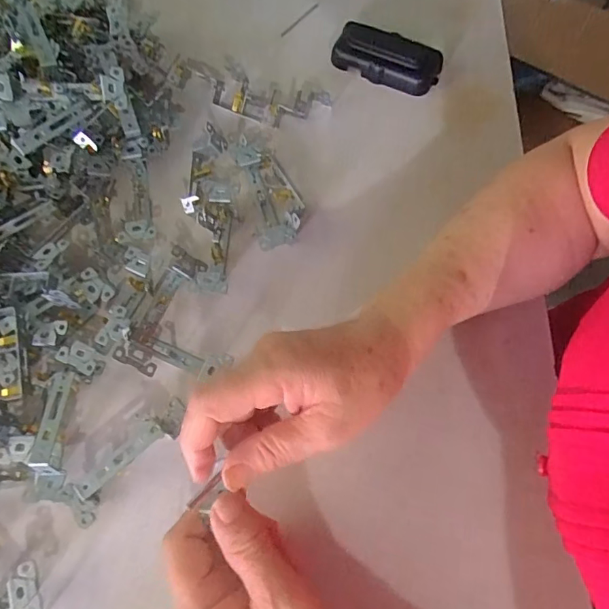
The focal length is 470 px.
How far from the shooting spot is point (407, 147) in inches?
18.23

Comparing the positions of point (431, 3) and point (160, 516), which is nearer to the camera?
point (160, 516)

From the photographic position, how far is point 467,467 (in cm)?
34.8

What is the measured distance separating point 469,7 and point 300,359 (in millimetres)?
480

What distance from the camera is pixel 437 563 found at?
12.74 inches

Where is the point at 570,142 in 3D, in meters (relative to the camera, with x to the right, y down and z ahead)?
(0.198, -0.120, 0.348)

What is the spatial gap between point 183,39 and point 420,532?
52.1cm

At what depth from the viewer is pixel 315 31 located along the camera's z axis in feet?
1.662

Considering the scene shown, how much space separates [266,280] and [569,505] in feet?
0.848

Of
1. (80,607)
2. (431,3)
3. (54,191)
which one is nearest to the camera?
(80,607)

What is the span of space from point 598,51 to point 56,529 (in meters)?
1.449

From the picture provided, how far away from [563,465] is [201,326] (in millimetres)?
270

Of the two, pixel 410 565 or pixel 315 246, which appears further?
pixel 315 246

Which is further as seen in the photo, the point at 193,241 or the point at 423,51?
the point at 423,51

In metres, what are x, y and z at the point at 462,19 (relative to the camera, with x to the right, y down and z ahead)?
(0.173, -0.312, 0.513)

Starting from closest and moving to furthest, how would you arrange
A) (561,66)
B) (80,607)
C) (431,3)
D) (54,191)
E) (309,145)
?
(80,607), (54,191), (309,145), (431,3), (561,66)

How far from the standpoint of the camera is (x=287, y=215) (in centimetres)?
40.0

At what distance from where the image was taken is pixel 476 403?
36.3cm

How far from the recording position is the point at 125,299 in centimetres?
40.1

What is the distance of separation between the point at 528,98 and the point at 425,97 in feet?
1.969

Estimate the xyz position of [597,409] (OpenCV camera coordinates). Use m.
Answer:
(0.147, 0.053, 0.235)

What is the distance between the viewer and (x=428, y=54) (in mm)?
464

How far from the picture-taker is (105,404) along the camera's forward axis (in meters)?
0.368
